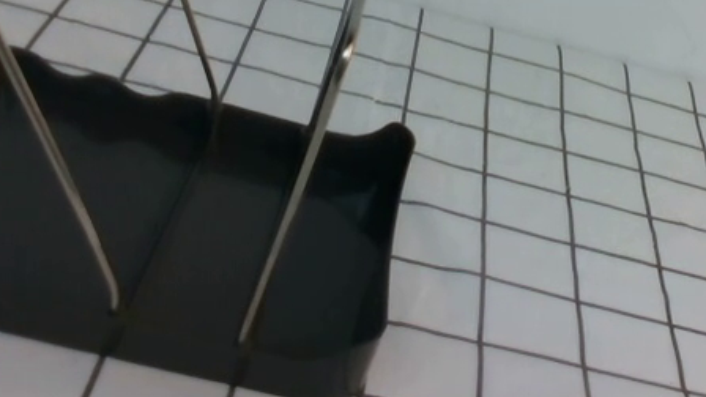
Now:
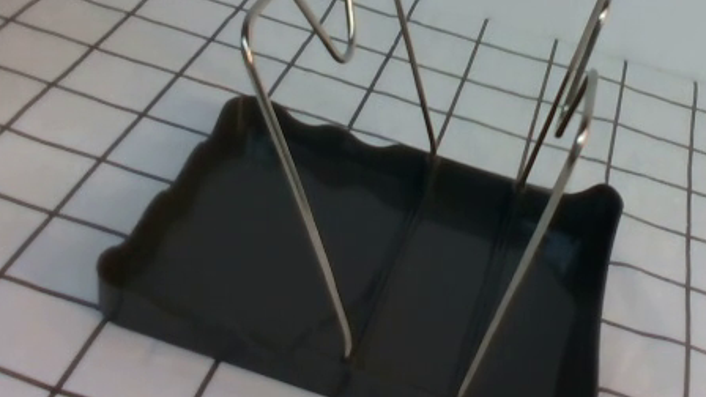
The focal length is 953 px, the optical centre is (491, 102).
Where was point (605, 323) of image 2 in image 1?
[398, 260]
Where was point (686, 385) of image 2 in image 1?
[481, 313]
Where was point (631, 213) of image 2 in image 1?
[427, 154]
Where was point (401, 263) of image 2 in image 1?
[181, 215]
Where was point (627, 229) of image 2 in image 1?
[424, 169]
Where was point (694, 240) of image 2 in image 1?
[490, 176]
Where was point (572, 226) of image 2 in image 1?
[368, 168]
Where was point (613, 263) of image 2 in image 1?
[406, 202]
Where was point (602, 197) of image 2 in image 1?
[395, 135]
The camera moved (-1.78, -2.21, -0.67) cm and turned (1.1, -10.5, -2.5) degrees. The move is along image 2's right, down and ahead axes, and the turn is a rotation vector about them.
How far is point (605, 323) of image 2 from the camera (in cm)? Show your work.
Same point in image 1: (398, 260)
Lens distortion: small
With the camera's turn undone = (398, 260) rotated by (-1.1, 10.5, 2.5) degrees = (566, 278)
Parallax in y = 278 - 323 = -45 px
Pixels from centre = 278 - 102 = 176 px
Depth = (focal length * move down - pixels from centre * move ahead) / parallax = (953 * (-2.21) - 176 * (-0.67)) / (-45) = (-2106.13 - (-117.92)) / (-45) = -1988.21 / (-45) = 44.2 cm
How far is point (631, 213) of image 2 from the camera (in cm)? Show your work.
Same point in image 1: (427, 154)
Lens distortion: small
With the camera's turn undone = (427, 154) rotated by (-1.1, 10.5, 2.5) degrees = (600, 174)
Parallax in y = 174 - 213 = -39 px
Pixels from centre = 174 - 102 = 72 px
Depth = (focal length * move down - pixels from centre * move ahead) / parallax = (953 * (-2.21) - 72 * (-0.67)) / (-39) = (-2106.13 - (-48.24)) / (-39) = -2057.89 / (-39) = 52.8 cm
